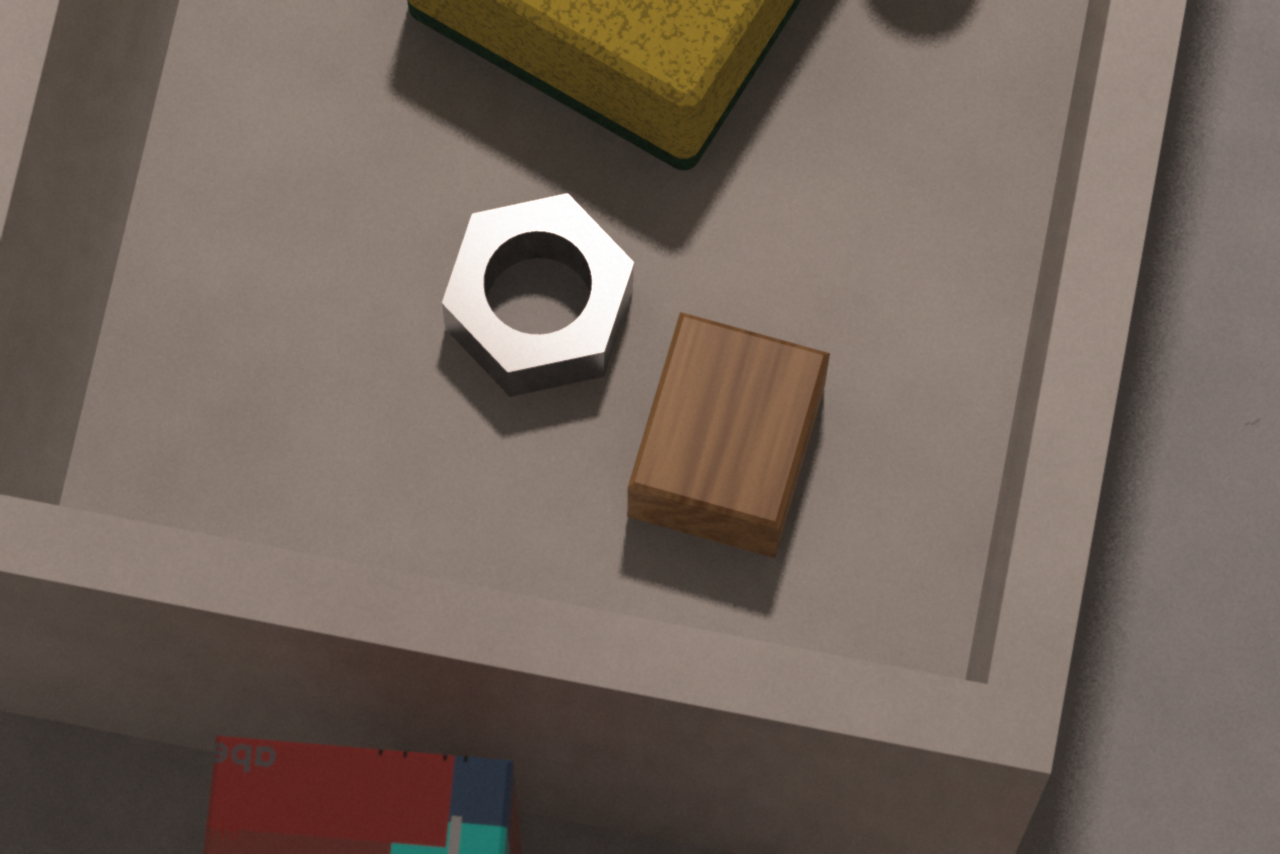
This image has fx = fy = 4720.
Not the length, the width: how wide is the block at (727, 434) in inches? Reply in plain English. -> About 1.2 inches.
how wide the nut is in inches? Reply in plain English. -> Probably around 1.4 inches.
